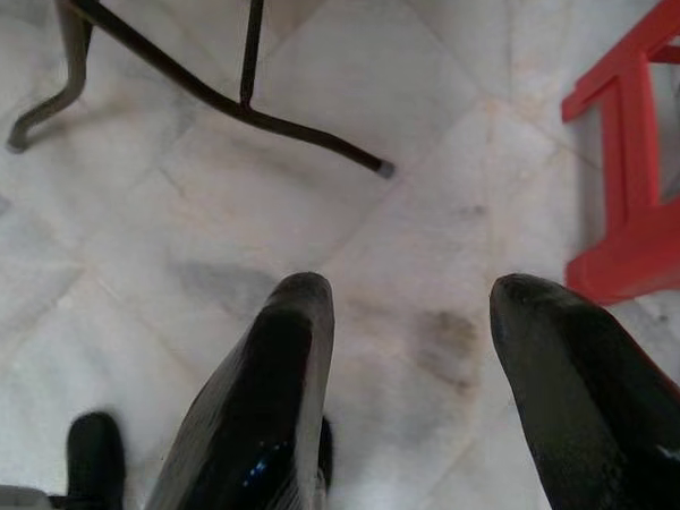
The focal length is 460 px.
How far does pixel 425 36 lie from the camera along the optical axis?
0.822 m

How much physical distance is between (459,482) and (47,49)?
3.365ft

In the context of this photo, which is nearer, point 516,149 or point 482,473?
point 482,473

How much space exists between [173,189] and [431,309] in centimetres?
45.3

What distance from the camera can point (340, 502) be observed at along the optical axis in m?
0.622

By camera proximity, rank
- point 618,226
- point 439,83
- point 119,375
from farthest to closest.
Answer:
point 439,83, point 119,375, point 618,226

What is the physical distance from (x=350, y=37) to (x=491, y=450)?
72.8cm

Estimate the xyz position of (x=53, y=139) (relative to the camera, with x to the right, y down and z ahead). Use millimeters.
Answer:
(-497, -200, 791)

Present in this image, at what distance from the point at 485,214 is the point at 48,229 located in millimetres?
703

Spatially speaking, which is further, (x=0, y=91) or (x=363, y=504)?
(x=0, y=91)

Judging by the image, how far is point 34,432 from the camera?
0.663m

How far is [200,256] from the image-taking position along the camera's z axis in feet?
2.338

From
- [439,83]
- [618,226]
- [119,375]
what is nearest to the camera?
[618,226]

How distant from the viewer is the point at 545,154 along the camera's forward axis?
729mm

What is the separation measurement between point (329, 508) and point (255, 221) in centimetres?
42.9

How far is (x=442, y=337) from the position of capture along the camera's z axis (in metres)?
0.666

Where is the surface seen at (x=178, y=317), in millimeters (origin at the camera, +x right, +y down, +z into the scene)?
(-244, 95, 690)

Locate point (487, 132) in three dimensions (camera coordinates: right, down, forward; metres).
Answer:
(0.243, -0.202, 0.746)

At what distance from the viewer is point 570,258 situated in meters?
0.687

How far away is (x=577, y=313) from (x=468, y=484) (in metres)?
0.641

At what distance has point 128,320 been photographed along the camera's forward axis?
27.33 inches

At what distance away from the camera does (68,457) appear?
62.8 centimetres

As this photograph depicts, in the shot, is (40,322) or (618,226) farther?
(40,322)
